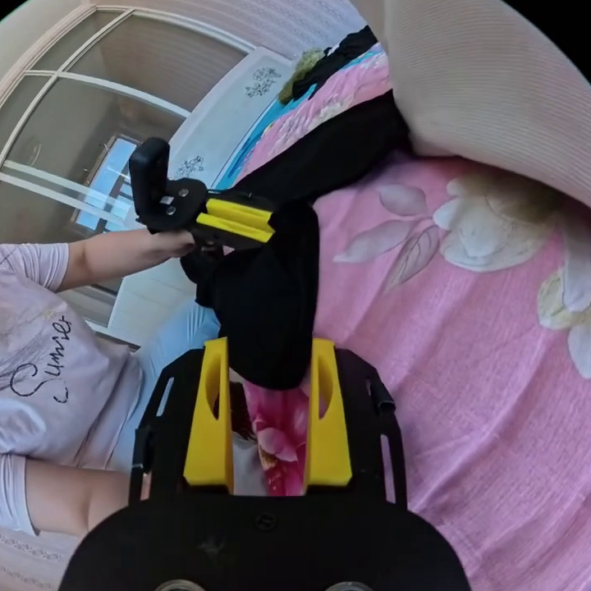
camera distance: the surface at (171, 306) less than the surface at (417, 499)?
no
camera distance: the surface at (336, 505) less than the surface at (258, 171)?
yes
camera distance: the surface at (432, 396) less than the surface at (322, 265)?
yes
